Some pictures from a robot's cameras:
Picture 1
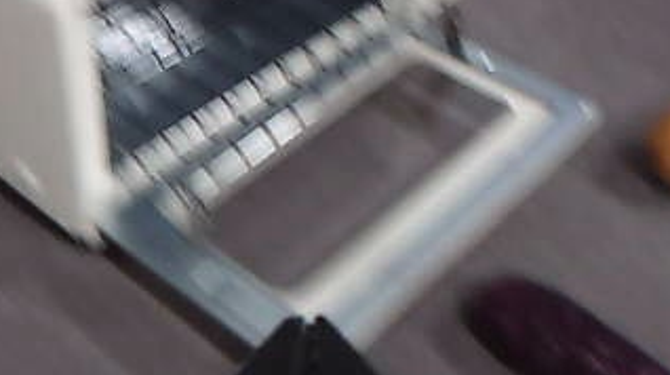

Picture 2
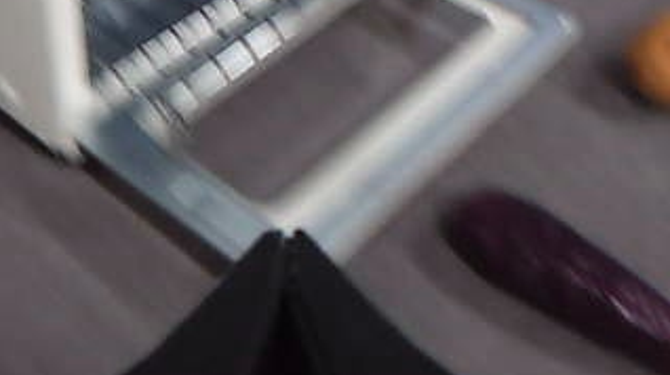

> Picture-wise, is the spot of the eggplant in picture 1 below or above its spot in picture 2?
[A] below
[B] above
[A] below
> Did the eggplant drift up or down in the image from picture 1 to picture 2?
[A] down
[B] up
[B] up
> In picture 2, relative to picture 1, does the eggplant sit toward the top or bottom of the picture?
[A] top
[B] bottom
[A] top
